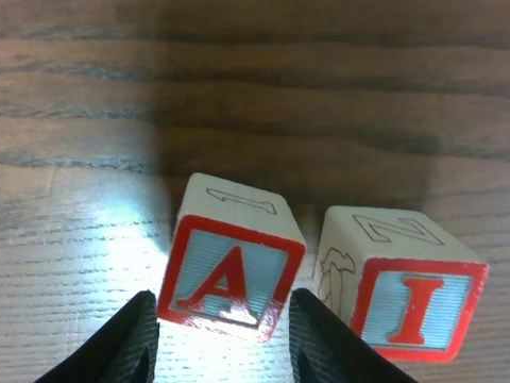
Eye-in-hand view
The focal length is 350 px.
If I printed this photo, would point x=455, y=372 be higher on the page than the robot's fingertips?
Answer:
No.
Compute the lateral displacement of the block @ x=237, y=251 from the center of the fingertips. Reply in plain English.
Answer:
Probably 0.4 cm right.
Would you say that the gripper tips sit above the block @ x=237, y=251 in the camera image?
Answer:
No.
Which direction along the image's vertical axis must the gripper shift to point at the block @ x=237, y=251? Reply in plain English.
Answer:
Go up to aim at the block @ x=237, y=251.
